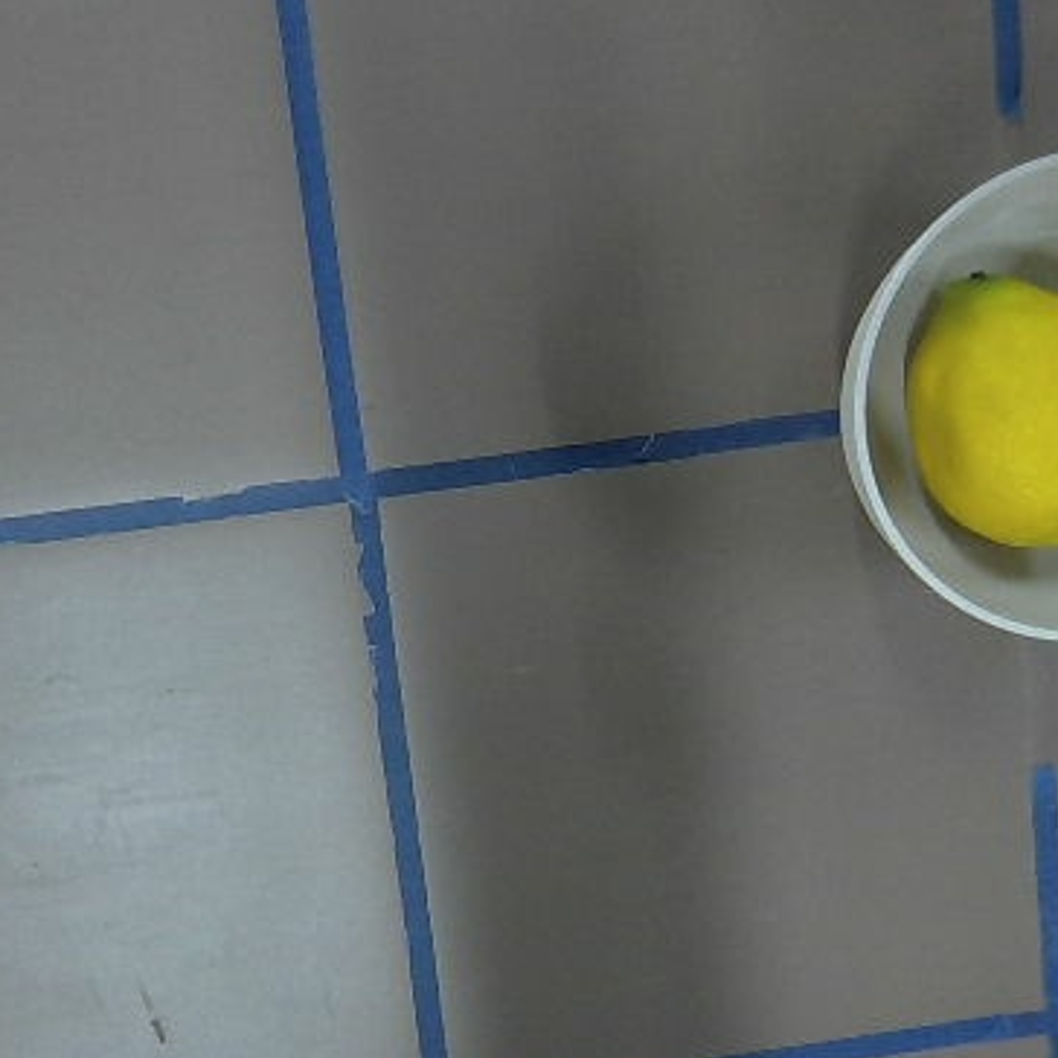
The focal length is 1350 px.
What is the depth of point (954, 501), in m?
0.45
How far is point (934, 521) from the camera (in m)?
0.47
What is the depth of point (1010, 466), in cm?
43.0
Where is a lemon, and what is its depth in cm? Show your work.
Pixel: (1021, 417)
Edges: (1021, 280), (1021, 547)
Apparent size = 547 - 280 = 267 px
Actual size ~ 8.7 cm
Distance = focal length * actual size / apparent size = 1350 * 8.7 / 267 = 44.0 cm
